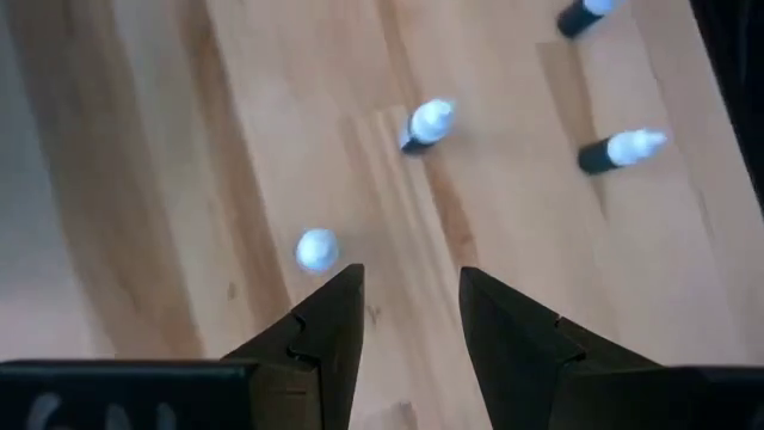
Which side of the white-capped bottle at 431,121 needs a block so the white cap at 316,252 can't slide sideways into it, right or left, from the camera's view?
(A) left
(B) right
A
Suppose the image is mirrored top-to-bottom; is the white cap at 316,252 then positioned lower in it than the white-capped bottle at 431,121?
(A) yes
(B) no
B
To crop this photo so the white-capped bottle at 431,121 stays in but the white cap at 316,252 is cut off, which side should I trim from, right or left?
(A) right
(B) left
B
